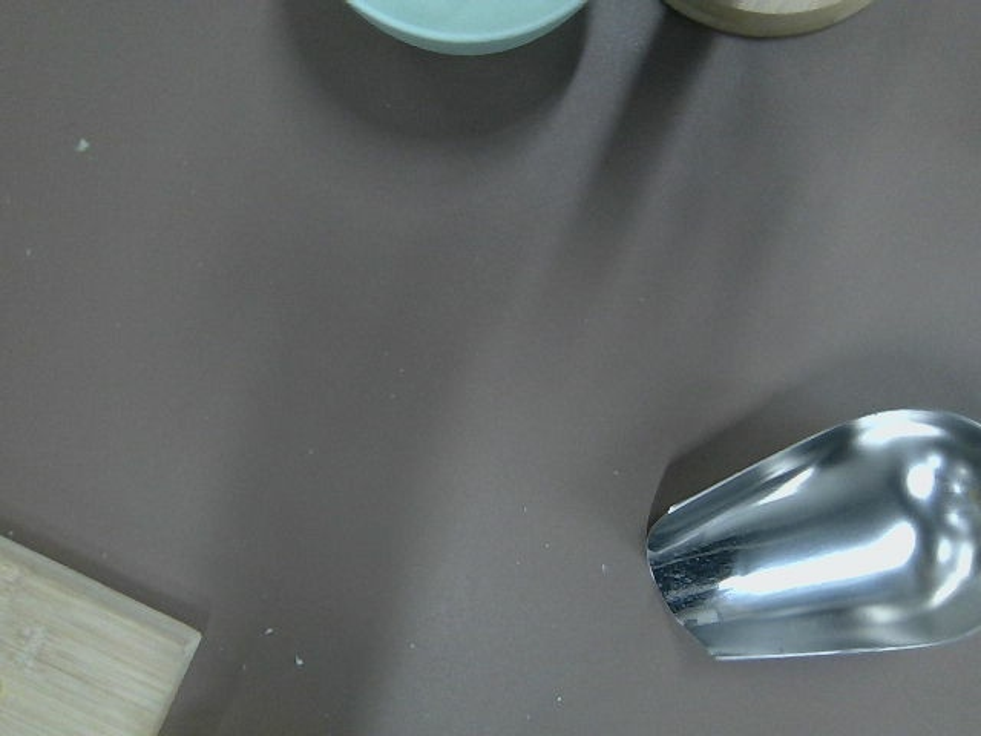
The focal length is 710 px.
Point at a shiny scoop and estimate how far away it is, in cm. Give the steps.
Position in the image: (828, 537)
Opposite edges: (810, 437), (823, 655)
Apparent span = √((823 − 810)² + (655 − 437)²) = 218 px
True span ≈ 9.4 cm
Depth = focal length × true span / apparent span = 710 × 9.4 / 218 = 30.6 cm
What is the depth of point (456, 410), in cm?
31.3
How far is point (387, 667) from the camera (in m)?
0.318
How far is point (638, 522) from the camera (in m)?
0.314
